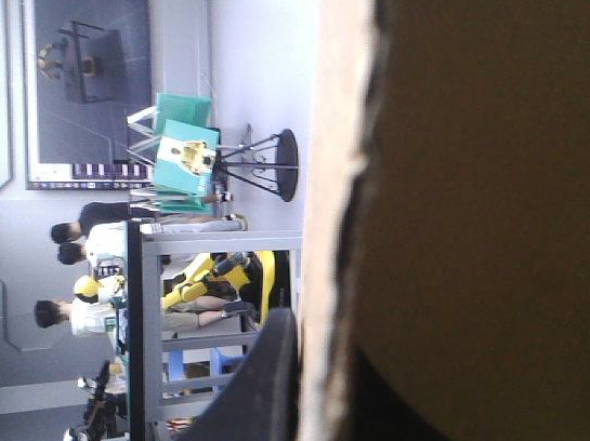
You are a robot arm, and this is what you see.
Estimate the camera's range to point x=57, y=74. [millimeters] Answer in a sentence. The camera is separated from point x=57, y=74 by 5217 millimeters.
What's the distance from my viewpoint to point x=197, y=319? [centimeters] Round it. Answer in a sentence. The range from the camera to point x=197, y=319 is 455 centimeters.
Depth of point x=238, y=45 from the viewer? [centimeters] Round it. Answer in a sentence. Point x=238, y=45 has a depth from the camera of 454 centimeters.
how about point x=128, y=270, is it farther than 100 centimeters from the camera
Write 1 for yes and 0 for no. 1
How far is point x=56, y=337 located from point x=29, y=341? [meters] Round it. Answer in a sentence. The real-world distance between point x=56, y=337 and point x=29, y=341 is approximately 0.26 meters.
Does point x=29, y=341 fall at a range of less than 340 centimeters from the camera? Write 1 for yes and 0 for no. 0
